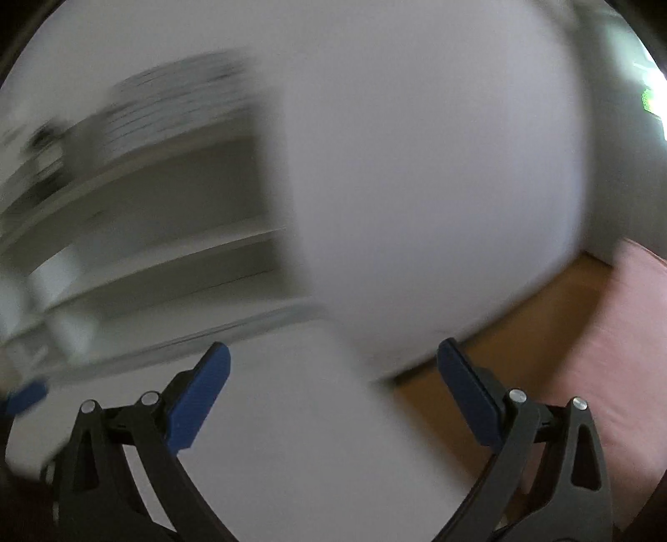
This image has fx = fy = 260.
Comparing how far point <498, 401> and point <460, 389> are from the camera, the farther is point <460, 389>.
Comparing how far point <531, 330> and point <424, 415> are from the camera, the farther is point <531, 330>.
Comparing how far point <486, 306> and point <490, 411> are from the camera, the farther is point <486, 306>.
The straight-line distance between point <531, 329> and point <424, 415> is eighty centimetres.
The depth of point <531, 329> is one hundred nine centimetres.
